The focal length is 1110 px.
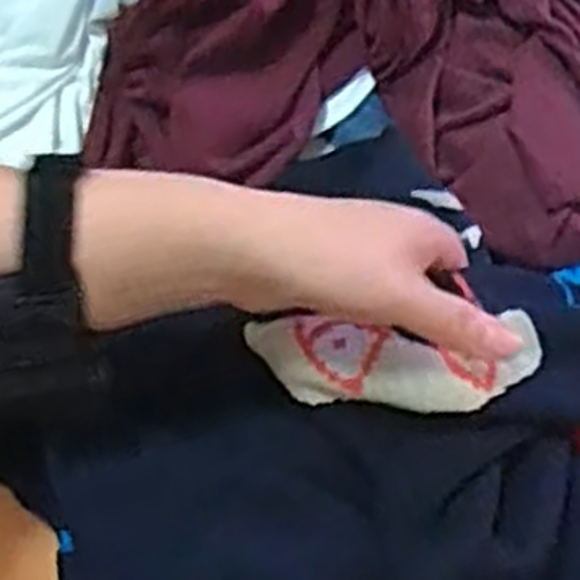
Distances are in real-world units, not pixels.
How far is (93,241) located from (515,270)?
8.66 inches

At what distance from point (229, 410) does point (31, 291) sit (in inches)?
4.78

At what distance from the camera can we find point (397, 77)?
23.55 inches

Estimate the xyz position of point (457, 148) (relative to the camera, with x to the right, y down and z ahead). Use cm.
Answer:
(8.9, -7.5, 58.3)

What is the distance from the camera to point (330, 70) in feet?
1.975

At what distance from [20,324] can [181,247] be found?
2.62 inches

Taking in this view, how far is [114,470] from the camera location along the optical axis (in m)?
0.496

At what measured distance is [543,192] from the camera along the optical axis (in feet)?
1.867

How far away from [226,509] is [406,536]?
0.263 feet

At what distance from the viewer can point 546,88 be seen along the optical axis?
58.9 centimetres

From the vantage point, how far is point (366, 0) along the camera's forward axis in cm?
58.2

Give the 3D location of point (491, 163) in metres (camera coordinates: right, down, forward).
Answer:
(0.105, -0.066, 0.572)

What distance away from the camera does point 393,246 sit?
0.454 meters

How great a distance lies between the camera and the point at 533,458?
497mm

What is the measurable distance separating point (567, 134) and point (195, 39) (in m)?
0.205

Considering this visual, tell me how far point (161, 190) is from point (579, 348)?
0.209m

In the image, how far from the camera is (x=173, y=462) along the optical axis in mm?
497

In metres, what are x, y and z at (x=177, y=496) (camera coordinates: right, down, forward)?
(-0.049, 0.090, 0.497)
